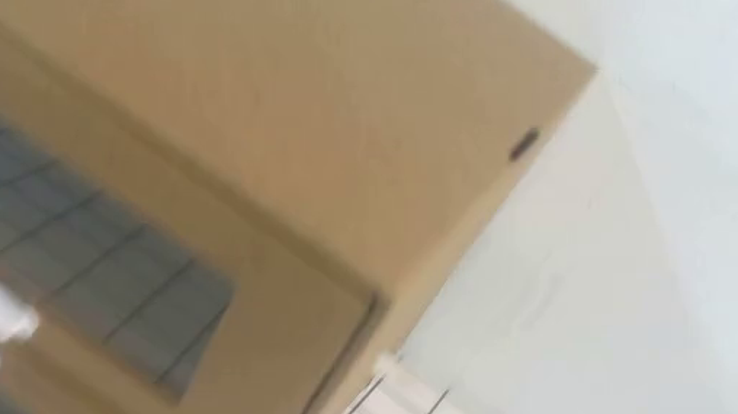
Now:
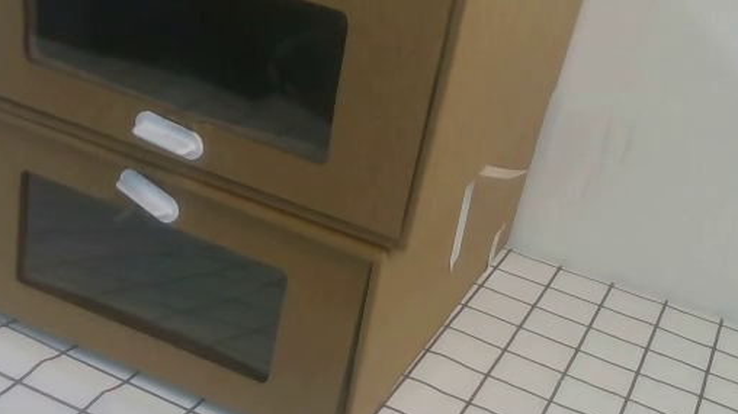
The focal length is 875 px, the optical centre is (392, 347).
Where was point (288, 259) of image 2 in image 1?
out of view
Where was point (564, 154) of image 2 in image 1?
[479, 286]
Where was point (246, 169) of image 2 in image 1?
[86, 367]
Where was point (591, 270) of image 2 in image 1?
[477, 402]
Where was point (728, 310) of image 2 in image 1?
out of view
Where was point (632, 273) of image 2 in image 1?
out of view
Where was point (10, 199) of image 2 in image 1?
out of view
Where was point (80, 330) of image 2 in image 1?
out of view
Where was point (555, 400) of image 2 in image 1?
out of view
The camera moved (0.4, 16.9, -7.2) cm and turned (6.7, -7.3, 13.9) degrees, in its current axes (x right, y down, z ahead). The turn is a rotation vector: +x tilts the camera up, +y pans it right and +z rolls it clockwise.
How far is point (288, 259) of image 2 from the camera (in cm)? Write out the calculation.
Match in image 1: out of view, so can't triangulate
Depth by eye ≈ 46.8 cm
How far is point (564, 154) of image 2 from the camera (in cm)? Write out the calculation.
Match in image 1: (479, 286)
Lens distortion: small
Without the rotation = (479, 286) rotated by (-6.7, 7.3, -13.9) degrees = (587, 354)
Parallax in y = 354 - 154 = 200 px
Pixels from centre = 354 - 347 = 7 px
Depth = (focal length × move down - pixels from centre × move ahead) / parallax = (875 × 16.9 - 7 × (-7.2)) / 200 = (14787.5 - (-50.4)) / 200 = 14837.9 / 200 = 74.2 cm
